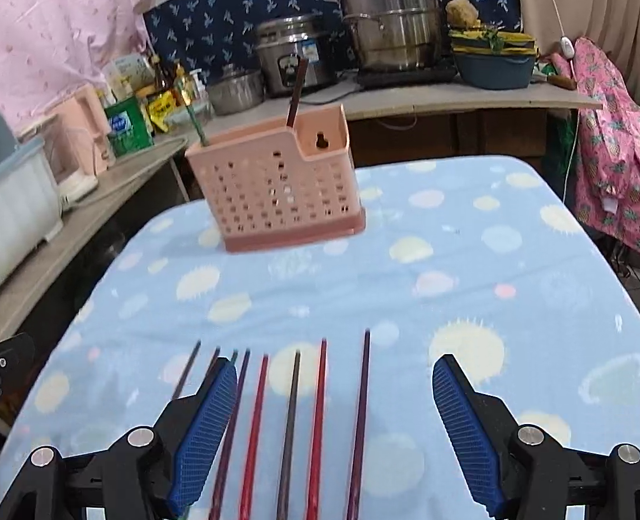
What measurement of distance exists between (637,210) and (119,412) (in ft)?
3.906

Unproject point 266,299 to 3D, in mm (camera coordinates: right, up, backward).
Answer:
(-56, -41, -380)

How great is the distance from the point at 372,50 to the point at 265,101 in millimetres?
398

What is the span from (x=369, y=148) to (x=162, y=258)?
0.625m

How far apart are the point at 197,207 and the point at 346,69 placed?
958 millimetres

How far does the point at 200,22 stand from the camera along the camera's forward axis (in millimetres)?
1177

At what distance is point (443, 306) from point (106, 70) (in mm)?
1410

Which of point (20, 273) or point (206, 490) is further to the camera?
point (20, 273)

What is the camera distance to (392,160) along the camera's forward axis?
0.948 metres

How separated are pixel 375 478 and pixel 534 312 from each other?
19.6cm

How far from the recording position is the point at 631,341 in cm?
22.0

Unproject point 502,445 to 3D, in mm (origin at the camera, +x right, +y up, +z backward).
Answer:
(40, -41, -65)

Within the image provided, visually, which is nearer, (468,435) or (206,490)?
(468,435)

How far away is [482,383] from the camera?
0.798 feet

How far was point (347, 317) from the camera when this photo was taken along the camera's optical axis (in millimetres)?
333

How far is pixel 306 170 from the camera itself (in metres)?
0.397

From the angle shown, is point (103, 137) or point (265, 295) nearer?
point (265, 295)

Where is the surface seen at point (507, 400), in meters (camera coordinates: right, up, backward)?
(0.136, -0.101, -0.225)

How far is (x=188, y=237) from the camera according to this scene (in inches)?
21.41

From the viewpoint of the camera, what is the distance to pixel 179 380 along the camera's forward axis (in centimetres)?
31.7

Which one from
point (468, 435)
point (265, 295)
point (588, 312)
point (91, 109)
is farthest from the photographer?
point (91, 109)

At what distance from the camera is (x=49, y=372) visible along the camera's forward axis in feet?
1.200

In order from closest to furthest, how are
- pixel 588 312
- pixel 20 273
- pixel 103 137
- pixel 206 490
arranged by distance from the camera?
pixel 206 490, pixel 588 312, pixel 20 273, pixel 103 137
